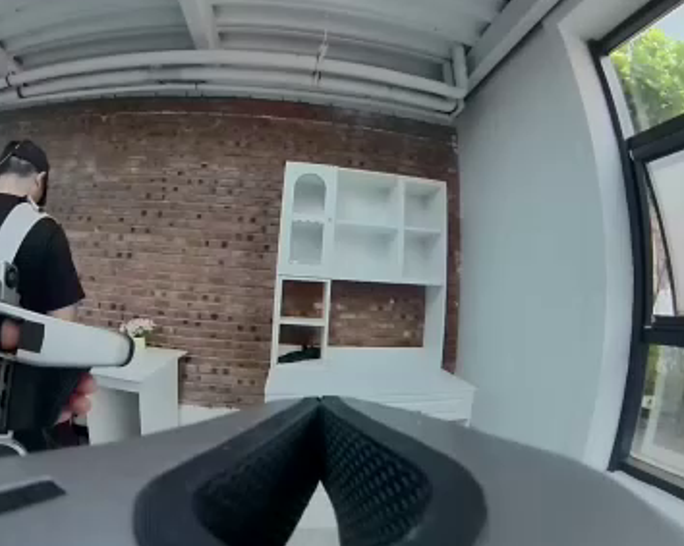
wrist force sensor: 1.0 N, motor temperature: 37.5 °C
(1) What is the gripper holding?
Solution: nothing
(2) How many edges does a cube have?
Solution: 12
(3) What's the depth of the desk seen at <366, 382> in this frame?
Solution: ~1.39 metres.
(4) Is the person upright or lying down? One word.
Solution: upright
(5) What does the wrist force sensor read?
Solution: 1.0 N
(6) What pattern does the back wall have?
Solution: reddish-brown brickwork
